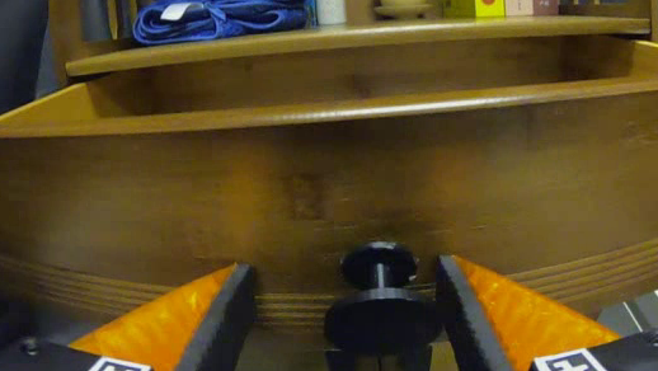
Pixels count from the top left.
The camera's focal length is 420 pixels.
what is distance of the point at x=341, y=267 to the camera
A. 3.7 inches
B. 2.1 inches
C. 11.2 inches
D. 6.4 inches
-> D. 6.4 inches
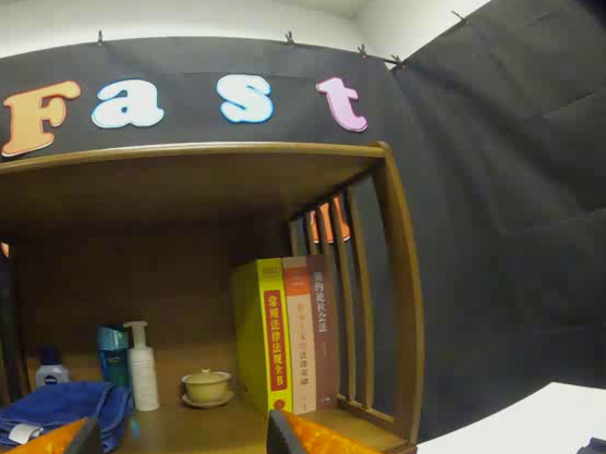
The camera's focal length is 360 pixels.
what is distance of the point at x=213, y=185 to the camera
A. 11.1 inches
B. 17.7 inches
-> B. 17.7 inches
